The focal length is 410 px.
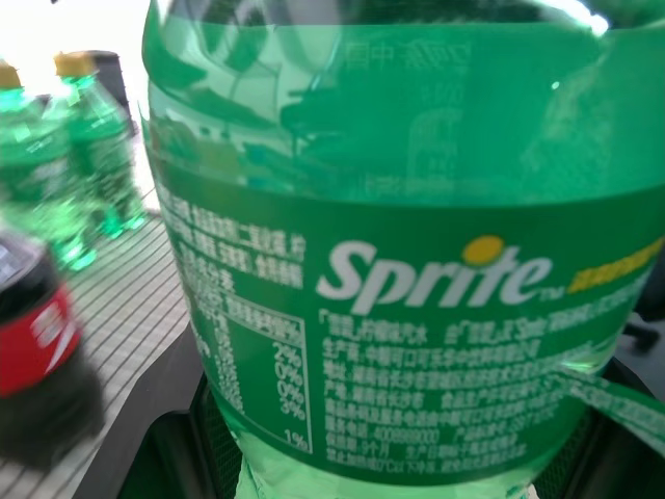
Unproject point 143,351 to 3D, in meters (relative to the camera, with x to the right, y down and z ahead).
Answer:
(-0.126, 0.068, 0.279)

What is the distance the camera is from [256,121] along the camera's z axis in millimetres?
44

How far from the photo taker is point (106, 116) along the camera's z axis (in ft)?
1.139

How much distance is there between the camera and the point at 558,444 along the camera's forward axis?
0.061 m

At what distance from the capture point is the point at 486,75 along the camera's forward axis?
0.128ft

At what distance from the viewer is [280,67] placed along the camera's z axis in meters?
0.042

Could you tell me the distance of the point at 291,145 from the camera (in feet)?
0.142

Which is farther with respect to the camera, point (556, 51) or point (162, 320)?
point (162, 320)

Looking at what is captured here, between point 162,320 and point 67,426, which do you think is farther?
point 162,320

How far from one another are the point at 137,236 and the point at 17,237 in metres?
0.225

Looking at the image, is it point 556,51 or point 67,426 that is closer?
point 556,51

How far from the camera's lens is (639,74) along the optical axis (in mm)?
40

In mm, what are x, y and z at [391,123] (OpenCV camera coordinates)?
(6, -13, 40)

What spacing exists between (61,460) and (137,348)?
0.262 feet

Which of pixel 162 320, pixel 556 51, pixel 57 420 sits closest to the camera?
pixel 556 51

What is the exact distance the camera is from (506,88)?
0.039m

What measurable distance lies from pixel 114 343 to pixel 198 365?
0.838 feet

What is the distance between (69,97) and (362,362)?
380mm

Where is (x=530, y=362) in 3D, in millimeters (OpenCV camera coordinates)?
(26, 14, 53)

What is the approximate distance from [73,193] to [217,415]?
317mm

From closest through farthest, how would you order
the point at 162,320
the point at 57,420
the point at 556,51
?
the point at 556,51, the point at 57,420, the point at 162,320

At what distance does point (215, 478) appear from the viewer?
0.222 feet
